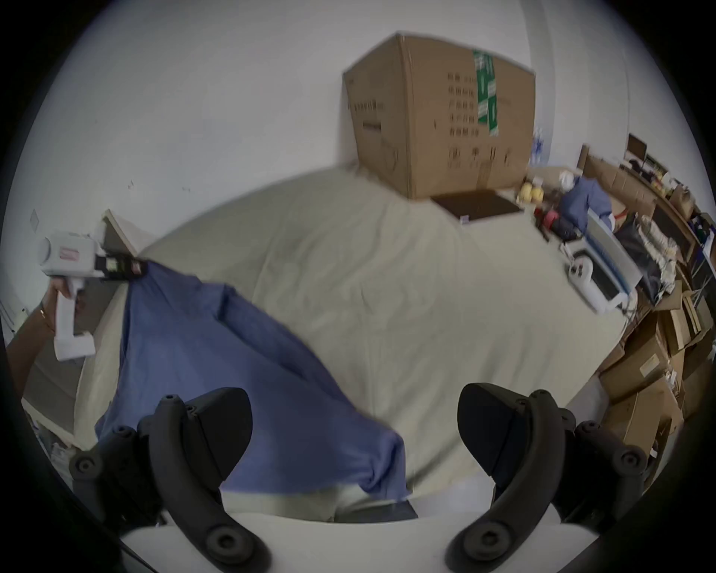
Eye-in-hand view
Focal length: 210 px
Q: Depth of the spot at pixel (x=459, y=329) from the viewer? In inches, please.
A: approximately 11.5 in
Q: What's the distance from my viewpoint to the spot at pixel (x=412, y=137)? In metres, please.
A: approximately 0.440 m
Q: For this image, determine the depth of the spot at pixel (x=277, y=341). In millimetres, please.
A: approximately 305 mm
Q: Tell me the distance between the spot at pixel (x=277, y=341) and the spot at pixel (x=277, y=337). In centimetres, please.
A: approximately 0.8 cm
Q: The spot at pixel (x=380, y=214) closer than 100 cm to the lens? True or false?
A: true
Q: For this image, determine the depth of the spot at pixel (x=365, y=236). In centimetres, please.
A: approximately 47.6 cm
